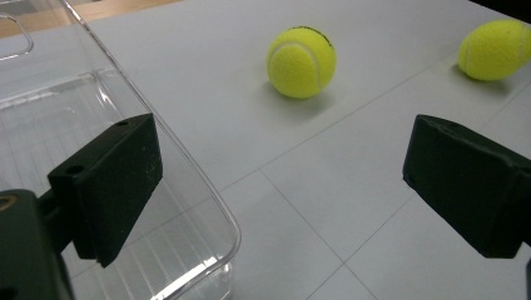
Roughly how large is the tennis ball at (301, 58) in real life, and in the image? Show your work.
True span ≈ 6.2 cm
Edge pixels: (301, 26), (301, 98)
Apparent span = 98 − 26 = 72 px
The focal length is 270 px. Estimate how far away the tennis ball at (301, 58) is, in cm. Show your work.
Depth = focal length × true span ÷ apparent span = 270 × 6.2 ÷ 72 = 23.2 cm
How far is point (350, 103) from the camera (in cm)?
27.9
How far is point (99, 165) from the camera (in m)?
0.064
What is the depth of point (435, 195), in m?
0.081
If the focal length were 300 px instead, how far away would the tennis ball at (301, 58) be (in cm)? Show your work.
Depth = focal length × true span ÷ apparent span = 300 × 6.2 ÷ 72 = 25.8 cm
